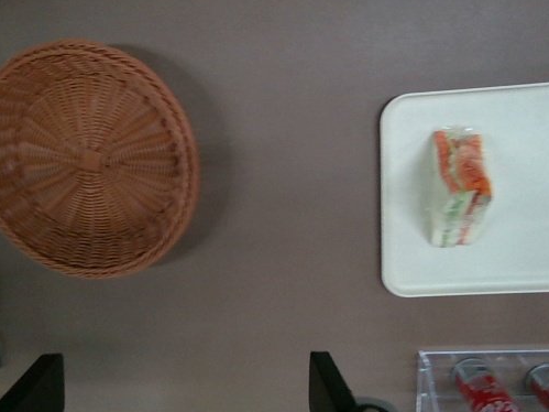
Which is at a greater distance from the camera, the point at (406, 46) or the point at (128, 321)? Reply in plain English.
Between the point at (406, 46) and the point at (128, 321), the one lying at greater depth is the point at (128, 321).
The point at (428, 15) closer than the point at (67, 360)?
yes
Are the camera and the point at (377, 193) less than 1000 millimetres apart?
yes
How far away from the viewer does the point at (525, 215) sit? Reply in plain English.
The scene depth at the point at (525, 215) is 549 millimetres.
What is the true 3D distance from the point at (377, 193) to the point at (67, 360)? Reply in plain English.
From the point at (377, 193) to the point at (67, 360) it is 522 millimetres.
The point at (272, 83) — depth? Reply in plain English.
The depth of the point at (272, 83) is 514 millimetres.
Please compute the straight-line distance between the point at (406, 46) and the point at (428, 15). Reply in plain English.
The distance of the point at (406, 46) from the point at (428, 15) is about 40 millimetres.
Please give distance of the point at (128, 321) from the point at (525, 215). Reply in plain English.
The direct distance between the point at (128, 321) and the point at (525, 215) works out to 552 millimetres.
